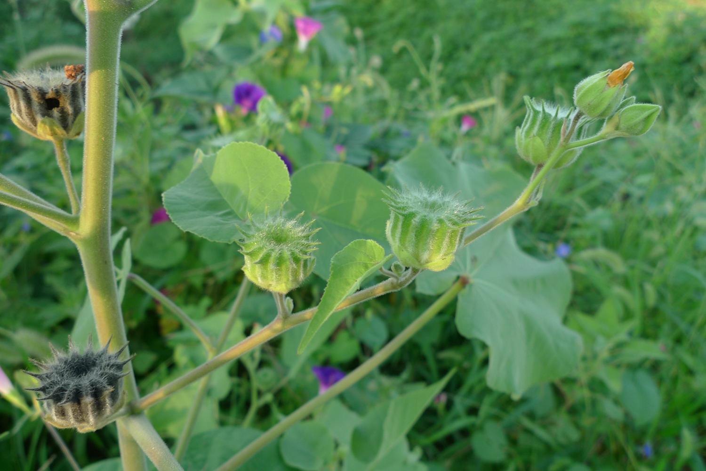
Out of the green plant stem at (266, 337) and the large green leaf at (501, 280), which is closer in?
Answer: The green plant stem is closest.
What is the Euclidean distance between the green plant stem at (266, 337) and the blurred leaf at (228, 191)?
Answer: My estimate is 0.041 meters.
